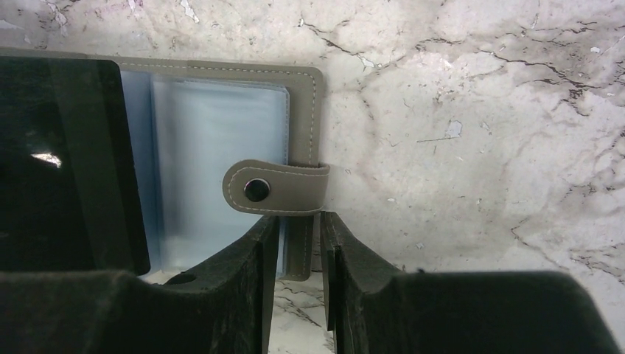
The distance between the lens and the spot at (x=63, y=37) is 5.5 inches.
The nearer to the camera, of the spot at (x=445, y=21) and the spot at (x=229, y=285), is the spot at (x=229, y=285).
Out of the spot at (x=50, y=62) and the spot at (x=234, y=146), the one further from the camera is the spot at (x=234, y=146).
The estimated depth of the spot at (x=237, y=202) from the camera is 5.0 inches.
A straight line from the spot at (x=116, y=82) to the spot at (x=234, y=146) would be 2.0 inches long.
